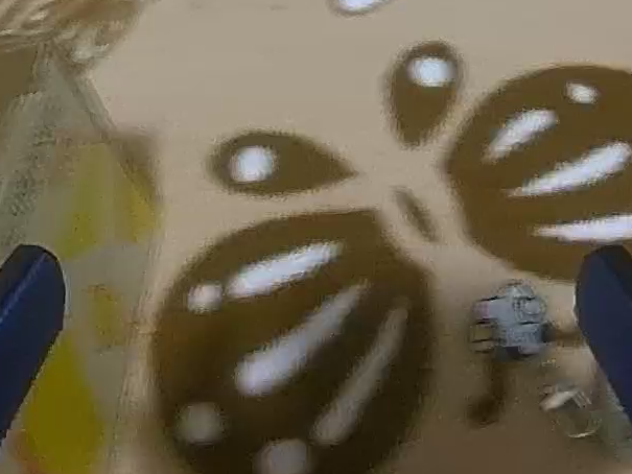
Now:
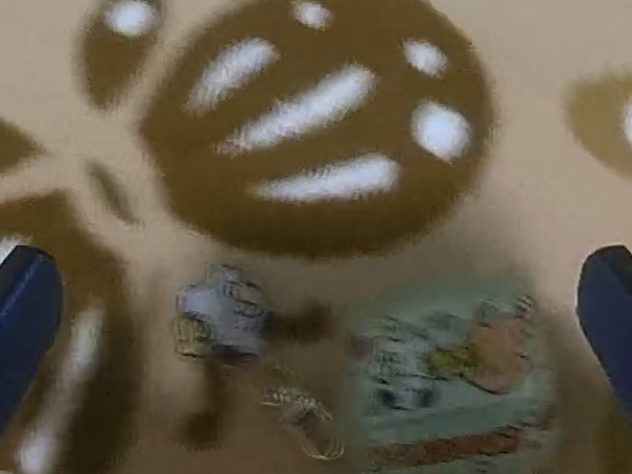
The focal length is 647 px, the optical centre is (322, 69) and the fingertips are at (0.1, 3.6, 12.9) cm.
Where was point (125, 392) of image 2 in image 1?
[419, 378]
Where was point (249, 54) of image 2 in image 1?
[535, 120]
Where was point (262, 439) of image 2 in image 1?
[530, 420]
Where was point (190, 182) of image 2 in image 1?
[486, 216]
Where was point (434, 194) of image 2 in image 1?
out of view
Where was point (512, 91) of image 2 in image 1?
out of view
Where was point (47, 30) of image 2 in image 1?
[350, 70]
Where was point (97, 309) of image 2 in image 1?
[402, 310]
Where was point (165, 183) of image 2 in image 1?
[465, 214]
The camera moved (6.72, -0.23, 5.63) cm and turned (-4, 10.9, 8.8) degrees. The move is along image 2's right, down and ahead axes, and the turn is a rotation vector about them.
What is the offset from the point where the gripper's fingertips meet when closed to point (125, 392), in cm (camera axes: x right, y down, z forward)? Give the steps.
In image 1: (419, 378)
Lens distortion: too large to triangulate
Estimated depth: about 16.5 cm
Right of the camera: about -5.7 cm
Down from the camera: about 9.4 cm
Offset = (right, down, depth) - fingertips = (-5.7, 9.4, 16.5) - (0.1, 3.6, 12.9) = (-5.8, 5.8, 3.6) cm
Between the fingers? no
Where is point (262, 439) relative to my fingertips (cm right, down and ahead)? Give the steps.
In image 1: (530, 420)
Lens distortion: too large to triangulate
Estimated depth: about 15.4 cm
Right of the camera: about -1.6 cm
Down from the camera: about 10.0 cm
Offset = (right, down, depth) - fingertips = (-1.6, 10.0, 15.4) - (0.1, 3.6, 12.9) = (-1.7, 6.4, 2.5) cm
Between the fingers? no
